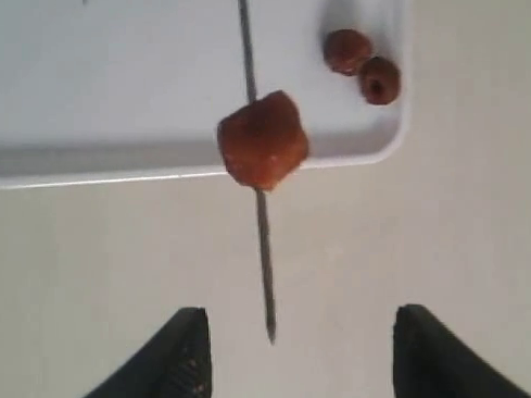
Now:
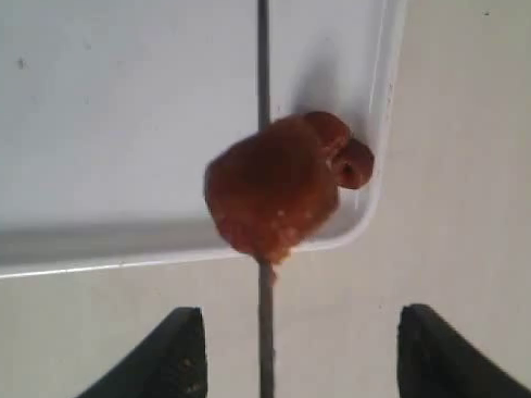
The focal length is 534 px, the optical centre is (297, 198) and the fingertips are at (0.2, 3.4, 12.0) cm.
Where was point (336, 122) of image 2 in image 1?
[359, 40]
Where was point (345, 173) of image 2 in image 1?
[373, 89]
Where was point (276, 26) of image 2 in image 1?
out of view
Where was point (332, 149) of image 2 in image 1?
[357, 62]
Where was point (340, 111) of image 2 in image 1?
[364, 27]
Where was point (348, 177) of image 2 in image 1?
[376, 93]
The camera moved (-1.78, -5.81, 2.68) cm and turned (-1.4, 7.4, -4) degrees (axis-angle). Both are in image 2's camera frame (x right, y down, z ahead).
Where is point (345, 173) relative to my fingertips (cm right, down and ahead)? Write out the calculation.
Match in image 1: (373, 89)
Lens distortion: small
With the camera's turn undone = (373, 89) rotated by (1.4, -7.4, 4) degrees = (312, 80)
Parallax in y = 80 - 173 = -93 px
Pixels from centre = 80 - 198 = -118 px
Depth = (focal length * move down - pixels from centre * move ahead) / parallax = (534 * (-5.81) - (-118) * 2.68) / (-93) = (-3102.54 - (-316.24)) / (-93) = -2786.3 / (-93) = 30.0 cm
Right of the camera = (x - centre x) * depth / focal length = (345 - 297) * 30.0 / 534 = 2.7 cm
Down from the camera = (y - centre y) * depth / focal length = (173 - 198) * 30.0 / 534 = -1.4 cm
From the fingertips = (right, down, depth) - fingertips = (2.7, -1.4, 30.0) - (0.2, 3.4, 12.0) = (2.5, -4.8, 18.0) cm
Between the fingers? no
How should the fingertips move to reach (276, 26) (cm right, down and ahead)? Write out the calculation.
Match in image 1: out of view, so can't triangulate
Depth: about 26.5 cm
Right of the camera = (x - centre x) * depth / focal length = (276 - 297) * 26.5 / 534 = -1.0 cm
Down from the camera = (y - centre y) * depth / focal length = (26 - 198) * 26.5 / 534 = -8.5 cm
From the fingertips = (right, down, depth) - fingertips = (-1.0, -8.5, 26.5) - (0.2, 3.4, 12.0) = (-1.2, -11.9, 14.5) cm
Between the fingers? no
